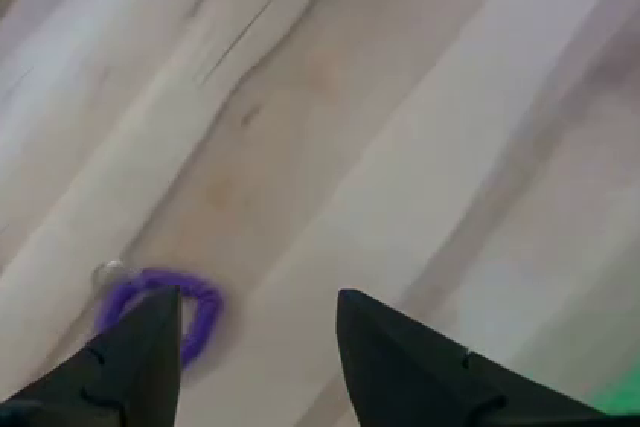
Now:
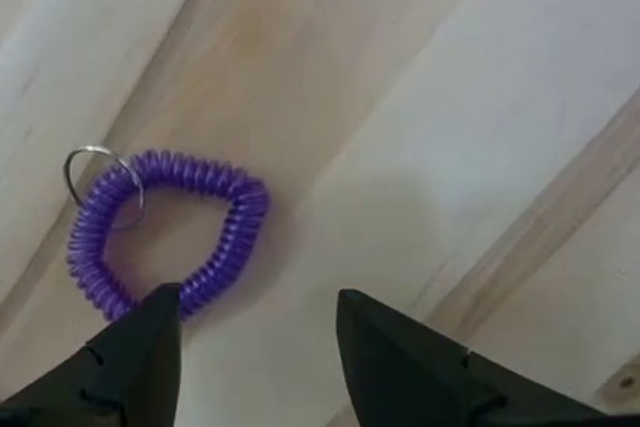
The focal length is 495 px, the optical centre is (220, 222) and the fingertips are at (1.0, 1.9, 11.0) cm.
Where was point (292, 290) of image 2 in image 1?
[239, 362]
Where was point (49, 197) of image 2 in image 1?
[79, 294]
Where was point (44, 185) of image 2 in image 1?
[77, 285]
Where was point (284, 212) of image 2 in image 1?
[233, 310]
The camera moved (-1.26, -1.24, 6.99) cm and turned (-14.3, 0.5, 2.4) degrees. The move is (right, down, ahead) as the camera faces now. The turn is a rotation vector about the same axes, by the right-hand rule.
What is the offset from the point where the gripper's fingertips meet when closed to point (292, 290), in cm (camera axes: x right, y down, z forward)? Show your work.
In image 1: (239, 362)
Lens distortion: small
Corrected for the turn = (239, 362) rotated by (14.3, -0.5, -2.4) degrees = (237, 234)
Parallax in y = 234 - 290 = -56 px
Pixels from centre = 234 - 222 = 12 px
Depth = (focal length × move down - pixels from centre × move ahead) / parallax = (495 × (-1.24) - 12 × 6.99) / (-56) = (-613.8 - 83.88) / (-56) = -697.68 / (-56) = 12.5 cm
Right of the camera = (x - centre x) × depth / focal length = (292 - 220) × 12.5 / 495 = 1.8 cm
Down from the camera = (y - centre y) × depth / focal length = (290 - 222) × 12.5 / 495 = 1.7 cm
Offset = (right, down, depth) - fingertips = (1.8, 1.7, 12.5) - (1.0, 1.9, 11.0) = (0.8, -0.2, 1.5) cm
Between the fingers? no
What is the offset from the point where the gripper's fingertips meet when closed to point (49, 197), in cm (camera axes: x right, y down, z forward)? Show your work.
In image 1: (79, 294)
Lens distortion: small
Corrected for the turn = (79, 294) rotated by (14.3, -0.5, -2.4) degrees = (76, 176)
Parallax in x = 76 - 49 = 27 px
Pixels from centre = 76 - 220 = -144 px
Depth = (focal length × move right - pixels from centre × move ahead) / parallax = (495 × (-1.26) - (-144) × 6.99) / 27 = (-623.7 - (-1006.56)) / 27 = 382.86 / 27 = 14.2 cm
Right of the camera = (x - centre x) × depth / focal length = (49 - 220) × 14.2 / 495 = -4.9 cm
Down from the camera = (y - centre y) × depth / focal length = (197 - 222) × 14.2 / 495 = -0.7 cm
Offset = (right, down, depth) - fingertips = (-4.9, -0.7, 14.2) - (1.0, 1.9, 11.0) = (-5.9, -2.6, 3.2) cm
Between the fingers? no
